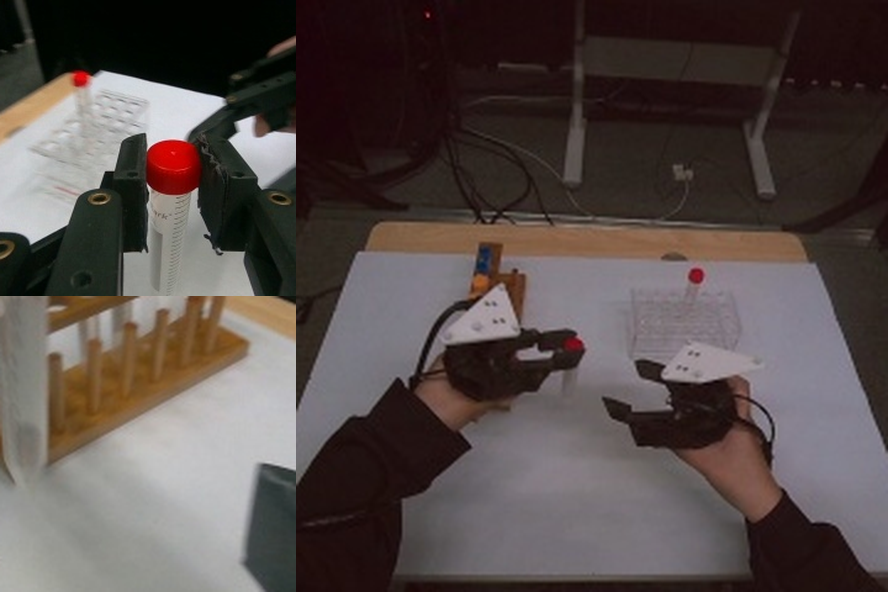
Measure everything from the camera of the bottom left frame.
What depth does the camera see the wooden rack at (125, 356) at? 31.3 cm
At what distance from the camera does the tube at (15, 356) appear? 12.3 cm
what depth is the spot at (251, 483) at 31.0 cm
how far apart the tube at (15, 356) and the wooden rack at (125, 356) 19.4 cm
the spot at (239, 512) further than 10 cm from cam Yep
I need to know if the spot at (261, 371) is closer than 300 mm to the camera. Nope
